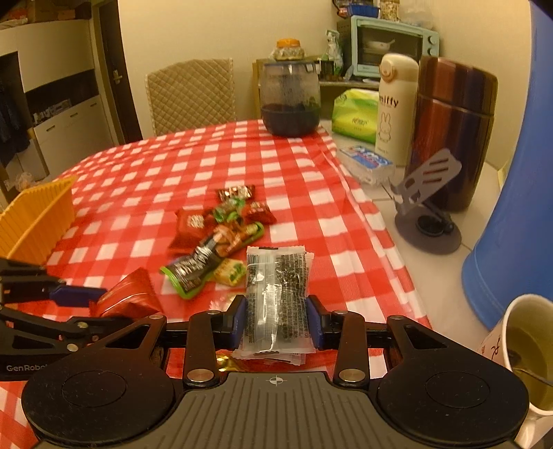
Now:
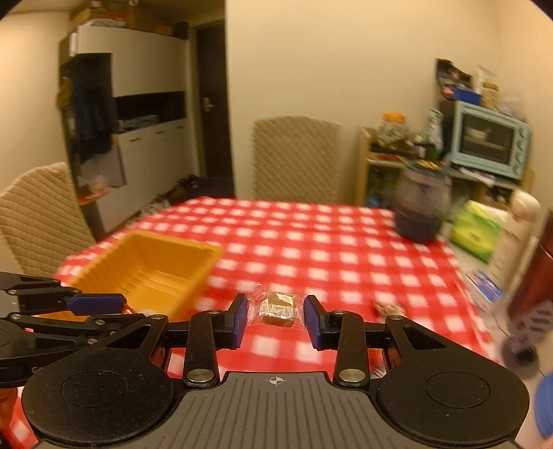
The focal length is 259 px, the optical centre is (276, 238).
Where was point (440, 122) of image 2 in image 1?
[336, 40]
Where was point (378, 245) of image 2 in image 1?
[244, 145]
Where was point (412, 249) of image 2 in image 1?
[283, 142]
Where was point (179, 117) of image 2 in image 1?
[91, 95]
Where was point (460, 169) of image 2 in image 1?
[364, 80]
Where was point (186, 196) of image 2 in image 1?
hidden
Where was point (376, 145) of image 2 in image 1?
hidden
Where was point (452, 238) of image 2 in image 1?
[335, 129]
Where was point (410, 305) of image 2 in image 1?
[264, 186]
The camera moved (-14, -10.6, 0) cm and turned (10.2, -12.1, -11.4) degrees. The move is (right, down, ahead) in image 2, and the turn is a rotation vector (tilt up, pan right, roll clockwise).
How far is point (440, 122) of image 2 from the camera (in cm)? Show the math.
In image 1: (336, 40)
Lens distortion: too large to triangulate
Depth by eye ≈ 96.7 cm
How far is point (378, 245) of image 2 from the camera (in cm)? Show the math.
In image 1: (244, 145)
Lens distortion: too large to triangulate
Depth by eye ≈ 50.3 cm
